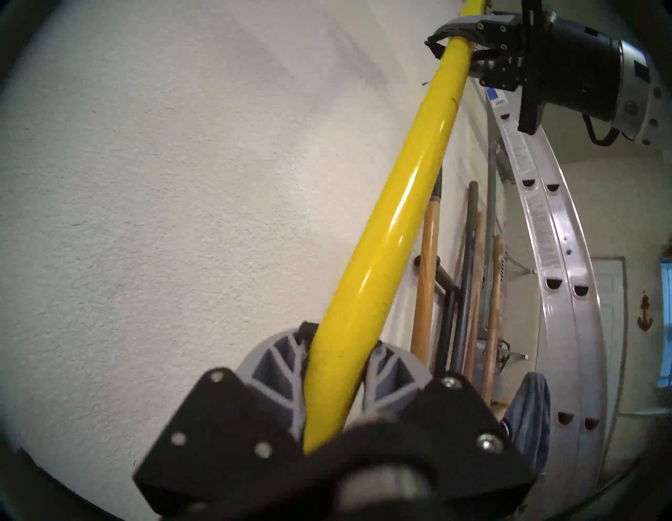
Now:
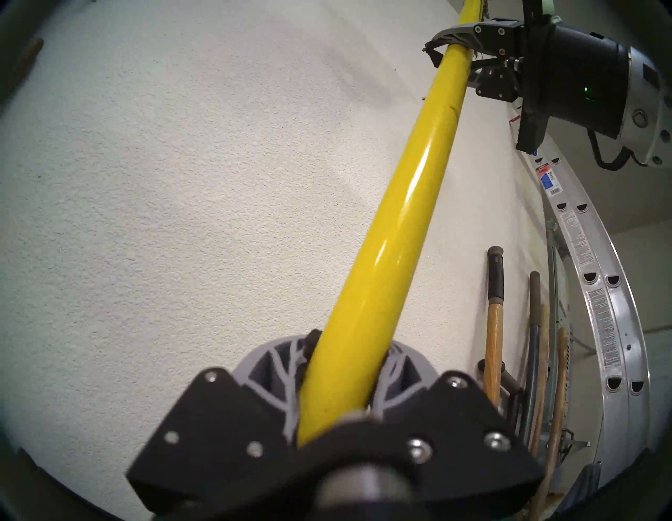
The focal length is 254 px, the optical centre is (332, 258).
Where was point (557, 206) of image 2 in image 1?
[501, 118]
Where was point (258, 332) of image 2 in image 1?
[164, 202]
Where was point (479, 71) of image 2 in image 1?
moved
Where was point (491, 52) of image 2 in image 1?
moved
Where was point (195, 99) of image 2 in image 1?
out of view
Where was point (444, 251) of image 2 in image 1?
[382, 143]
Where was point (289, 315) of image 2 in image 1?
[202, 186]
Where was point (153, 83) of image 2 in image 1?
out of view
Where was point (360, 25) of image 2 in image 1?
out of view
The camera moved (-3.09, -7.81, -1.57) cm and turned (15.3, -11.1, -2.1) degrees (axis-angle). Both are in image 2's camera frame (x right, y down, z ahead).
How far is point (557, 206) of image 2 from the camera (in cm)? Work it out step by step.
In image 1: (501, 118)
Lens distortion: too large to triangulate
Depth by eye ~ 76.9 cm
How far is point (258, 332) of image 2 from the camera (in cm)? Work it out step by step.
In image 1: (164, 202)
Lens distortion: too large to triangulate
Depth by eye ~ 28.8 cm
